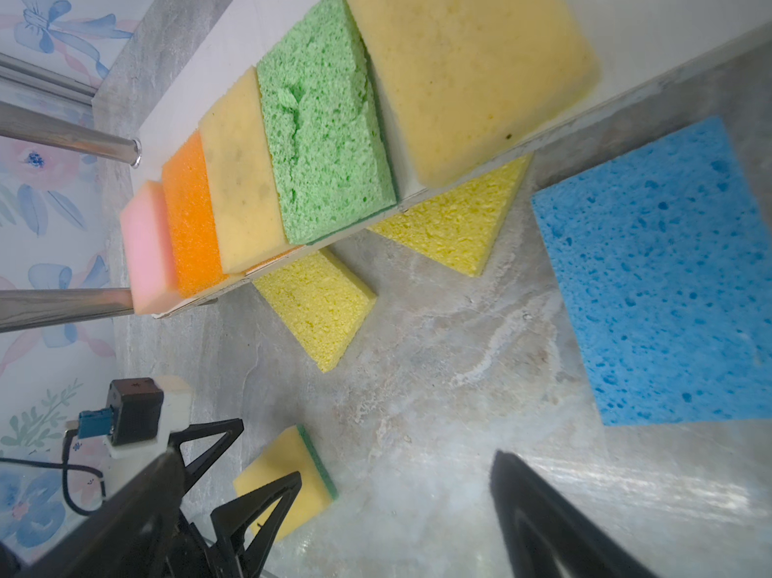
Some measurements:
How far forward along the gripper's axis does the bright yellow sponge at (290, 454) sit relative to the gripper's fingertips (inches)? Answer in JSON. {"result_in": 5.6}
What distance separates the mustard yellow sponge at (320, 298) from the camera (inches)? Answer in JSON. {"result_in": 11.1}
Along the hand's own axes, what displacement gets it to the pink sponge at (143, 218) (inches)? Answer in JSON. Count left and down and forward as positive. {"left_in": 7.3, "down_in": -0.1, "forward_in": 9.2}
